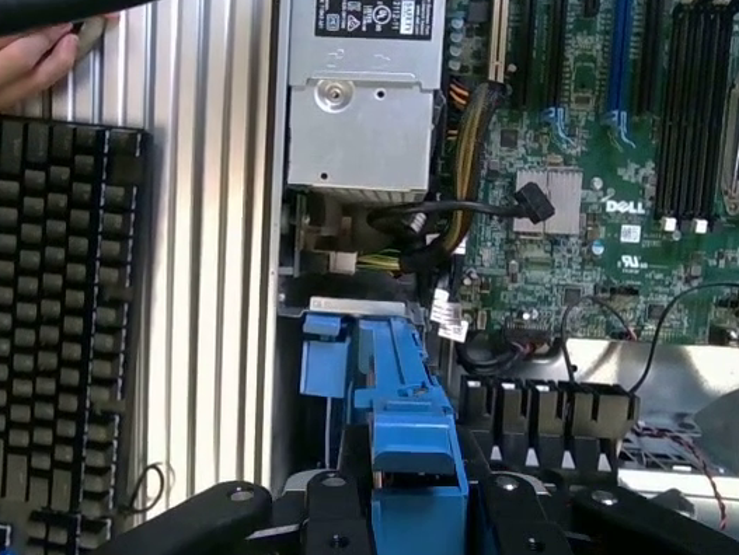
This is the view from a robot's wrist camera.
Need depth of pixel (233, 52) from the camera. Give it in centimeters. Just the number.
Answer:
41.4
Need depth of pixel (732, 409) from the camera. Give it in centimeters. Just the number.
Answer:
32.8
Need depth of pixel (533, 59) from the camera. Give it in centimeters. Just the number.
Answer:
37.8
